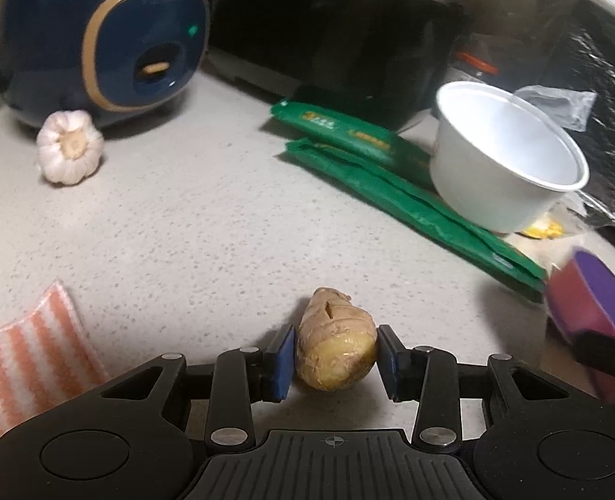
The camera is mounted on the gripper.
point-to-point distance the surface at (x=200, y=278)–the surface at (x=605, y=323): 207 mm
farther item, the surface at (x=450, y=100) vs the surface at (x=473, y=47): the surface at (x=473, y=47)
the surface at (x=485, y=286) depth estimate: 236 mm
